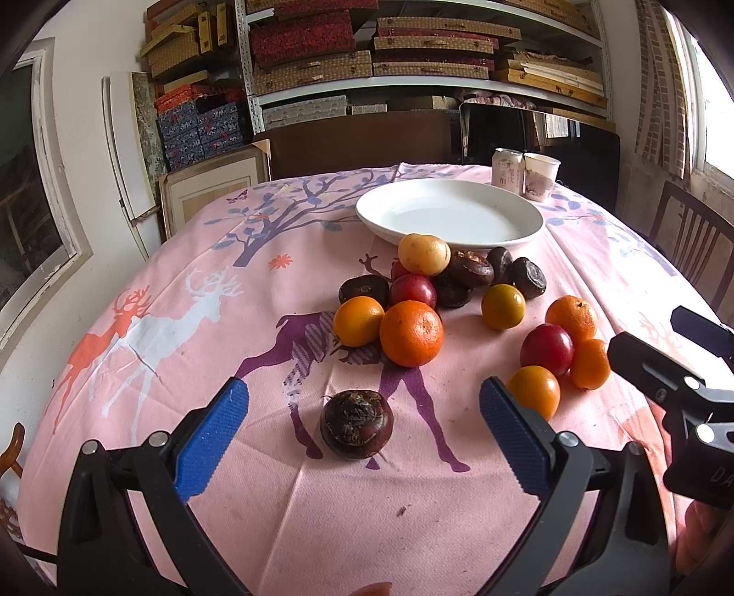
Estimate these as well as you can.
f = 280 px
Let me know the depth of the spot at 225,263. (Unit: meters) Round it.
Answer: 0.35 meters
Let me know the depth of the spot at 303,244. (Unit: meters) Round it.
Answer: 0.36 meters
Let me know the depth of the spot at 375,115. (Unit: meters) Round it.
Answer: 1.04 meters
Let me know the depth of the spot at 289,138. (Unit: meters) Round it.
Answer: 1.11 meters
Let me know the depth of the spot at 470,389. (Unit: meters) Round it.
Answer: 0.18 meters
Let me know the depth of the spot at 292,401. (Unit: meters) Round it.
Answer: 0.18 meters
